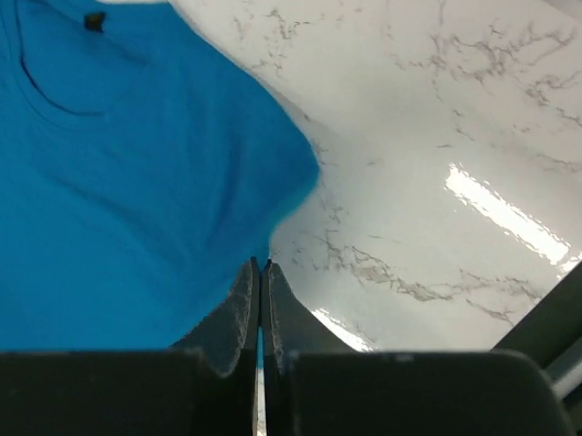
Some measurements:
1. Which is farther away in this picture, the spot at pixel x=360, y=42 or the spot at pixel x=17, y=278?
The spot at pixel x=17, y=278
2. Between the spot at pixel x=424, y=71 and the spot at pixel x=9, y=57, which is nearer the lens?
The spot at pixel x=424, y=71
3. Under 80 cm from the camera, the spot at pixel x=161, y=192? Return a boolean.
True
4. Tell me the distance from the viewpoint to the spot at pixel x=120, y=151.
34 cm
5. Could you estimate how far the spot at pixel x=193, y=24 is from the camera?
31 cm
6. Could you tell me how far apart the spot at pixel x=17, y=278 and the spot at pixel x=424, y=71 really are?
39 cm
